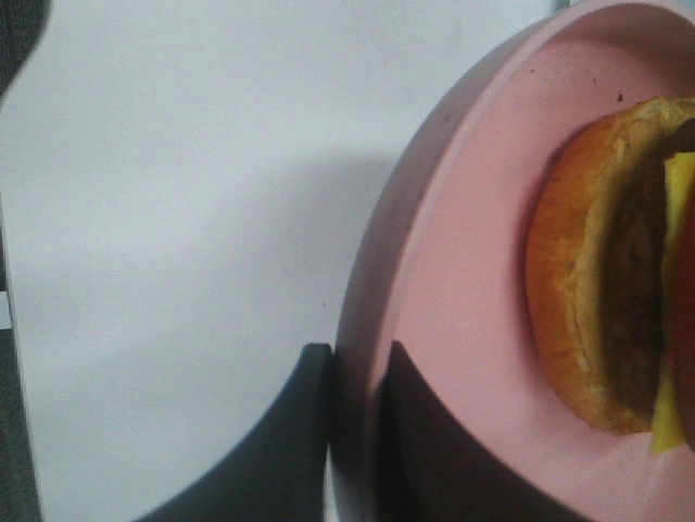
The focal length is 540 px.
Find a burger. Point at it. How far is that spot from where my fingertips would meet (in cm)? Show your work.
Where the fingertips would meet: at (348, 380), depth ≈ 12.0 cm
Burger: at (585, 294), depth ≈ 14.6 cm
Ahead = object depth - fingertip depth = 14.6 - 12.0 = 2.6 cm
Right of the fingertips ≈ 6.3 cm
Down from the fingertips ≈ -1.7 cm
Straight-line distance = √(ahead² + right² + down²) = √(2.6² + 6.3² + (-1.7)²) = 7.0 cm
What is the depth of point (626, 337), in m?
0.143
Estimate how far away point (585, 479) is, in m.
0.171
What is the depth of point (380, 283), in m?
0.101
